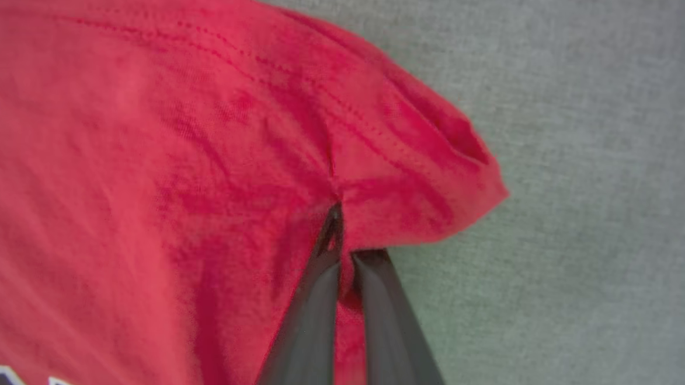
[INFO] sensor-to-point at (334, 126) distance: 8.4 cm.
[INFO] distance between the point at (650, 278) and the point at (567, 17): 10.0 cm.
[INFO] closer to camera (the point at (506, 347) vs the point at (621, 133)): The point at (621, 133).
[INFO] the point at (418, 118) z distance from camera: 8.1 cm.
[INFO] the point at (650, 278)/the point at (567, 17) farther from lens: The point at (650, 278).
